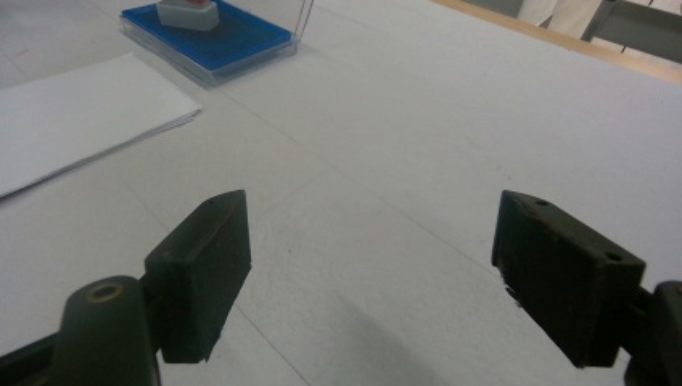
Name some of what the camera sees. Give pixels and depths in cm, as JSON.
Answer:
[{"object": "tray", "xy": [234, 37], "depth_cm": 28.7}]

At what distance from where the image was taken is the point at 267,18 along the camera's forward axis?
0.35 m

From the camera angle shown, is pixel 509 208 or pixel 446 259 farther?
pixel 446 259

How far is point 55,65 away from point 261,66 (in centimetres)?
15.5

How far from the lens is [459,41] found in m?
0.34

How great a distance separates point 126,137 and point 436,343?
20.5cm

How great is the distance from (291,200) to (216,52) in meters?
0.16

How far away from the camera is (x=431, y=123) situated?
24.7cm

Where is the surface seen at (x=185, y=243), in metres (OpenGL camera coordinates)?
(-0.031, -0.010, -0.070)

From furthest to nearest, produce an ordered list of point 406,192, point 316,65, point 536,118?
1. point 316,65
2. point 536,118
3. point 406,192

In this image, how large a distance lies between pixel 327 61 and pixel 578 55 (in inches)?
10.19

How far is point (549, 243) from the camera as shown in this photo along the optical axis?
7.5cm

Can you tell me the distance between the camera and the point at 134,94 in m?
0.24

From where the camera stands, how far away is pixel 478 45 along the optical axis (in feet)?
1.12

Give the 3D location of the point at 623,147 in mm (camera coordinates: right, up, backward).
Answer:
(204, 33, -250)

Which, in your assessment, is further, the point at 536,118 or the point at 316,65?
the point at 316,65

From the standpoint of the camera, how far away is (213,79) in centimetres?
25.3

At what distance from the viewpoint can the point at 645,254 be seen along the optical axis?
0.605ft
